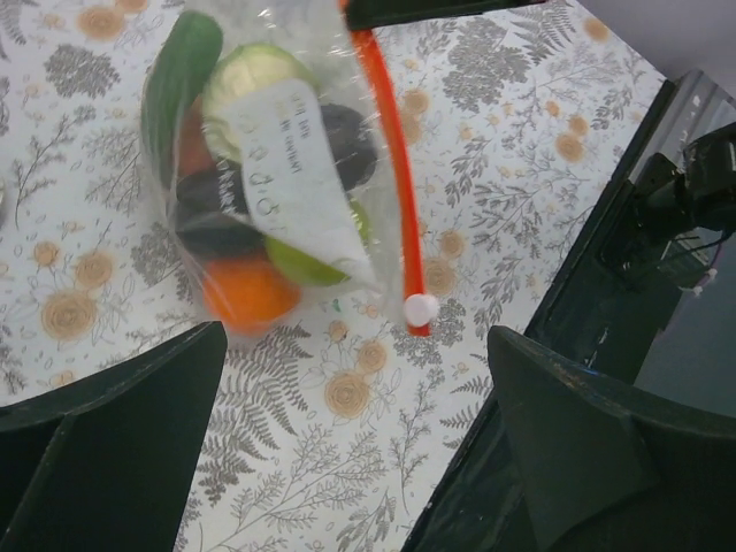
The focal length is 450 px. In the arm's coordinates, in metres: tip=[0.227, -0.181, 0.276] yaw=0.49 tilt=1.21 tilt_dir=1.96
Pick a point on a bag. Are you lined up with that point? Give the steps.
Bag: at (282, 186)
Where the gripper would land if it went straight down: (277, 392)
Gap right in the picture: about -0.021 m
Gap up in the picture: about 0.092 m
Picture right, in the arm's axes = (cos(yaw), sin(yaw)) = (cos(0.49), sin(0.49)) = (0.882, 0.471)
Picture up, in the arm's axes = (-sin(yaw), cos(yaw)) = (-0.471, 0.882)
Move = gap right * picture right + gap up * picture up = -0.021 * (0.882, 0.471) + 0.092 * (-0.471, 0.882) = (-0.062, 0.071) m
New position = tip + move = (0.227, -0.181) + (-0.062, 0.071) = (0.165, -0.110) m
Length of the move = sqrt((-0.062)^2 + 0.071^2) = 0.094 m
Lined up (within 0.02 m)? 0.094 >= 0.02, so no
